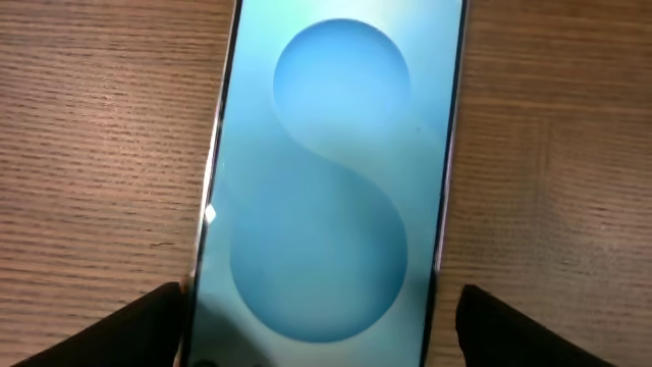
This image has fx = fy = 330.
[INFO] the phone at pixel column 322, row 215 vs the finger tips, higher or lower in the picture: Higher.
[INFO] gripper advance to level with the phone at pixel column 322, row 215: 14 millimeters.
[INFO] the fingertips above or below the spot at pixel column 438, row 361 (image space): Above.
